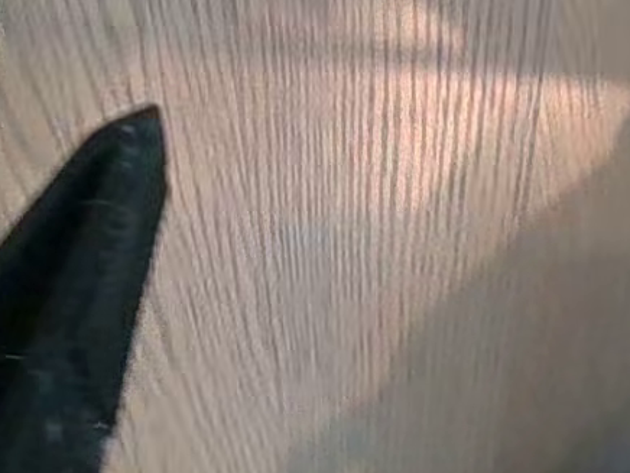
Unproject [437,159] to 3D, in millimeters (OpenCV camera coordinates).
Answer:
(54, -33, 412)

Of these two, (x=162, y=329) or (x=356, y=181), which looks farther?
(x=162, y=329)

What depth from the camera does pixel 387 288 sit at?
466mm

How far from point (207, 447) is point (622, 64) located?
0.314 m

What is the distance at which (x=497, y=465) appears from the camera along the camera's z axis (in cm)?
57.7

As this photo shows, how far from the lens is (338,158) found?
0.409 m

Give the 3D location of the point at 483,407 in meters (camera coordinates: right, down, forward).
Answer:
(0.096, 0.097, 0.538)

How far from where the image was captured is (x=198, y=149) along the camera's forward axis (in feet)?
1.315

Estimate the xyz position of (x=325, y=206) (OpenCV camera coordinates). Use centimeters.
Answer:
(0.5, -1.4, 42.7)

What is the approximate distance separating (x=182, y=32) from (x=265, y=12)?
0.033 metres

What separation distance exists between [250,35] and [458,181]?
0.388ft

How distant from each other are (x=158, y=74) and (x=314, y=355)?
18.5 centimetres

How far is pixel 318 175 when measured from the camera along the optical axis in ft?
1.362

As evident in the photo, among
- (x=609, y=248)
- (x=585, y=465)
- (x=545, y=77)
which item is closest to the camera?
(x=545, y=77)

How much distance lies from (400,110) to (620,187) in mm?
116

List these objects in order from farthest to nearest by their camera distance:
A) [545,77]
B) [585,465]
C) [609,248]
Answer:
[585,465] > [609,248] > [545,77]

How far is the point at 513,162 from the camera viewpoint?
0.416 meters

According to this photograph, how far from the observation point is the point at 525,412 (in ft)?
1.780

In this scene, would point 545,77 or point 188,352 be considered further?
point 188,352

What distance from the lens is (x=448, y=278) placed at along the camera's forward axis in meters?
0.463

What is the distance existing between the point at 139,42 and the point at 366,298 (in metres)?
0.175

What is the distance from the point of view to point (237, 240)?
0.438 meters

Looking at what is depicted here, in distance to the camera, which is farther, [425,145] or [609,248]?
[609,248]
